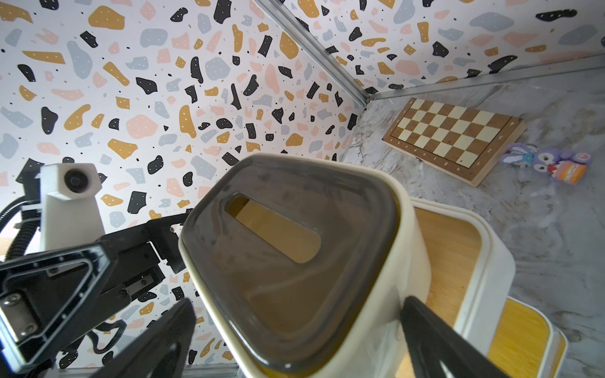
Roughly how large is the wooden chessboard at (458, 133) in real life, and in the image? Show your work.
True span ≈ 23.5 cm
Edge pixels: (404, 107), (501, 154)
Span in the image = √((501 − 404)² + (154 − 107)²) = 108 px
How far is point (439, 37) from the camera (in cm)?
44.3
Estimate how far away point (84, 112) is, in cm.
46.4
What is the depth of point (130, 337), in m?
0.594
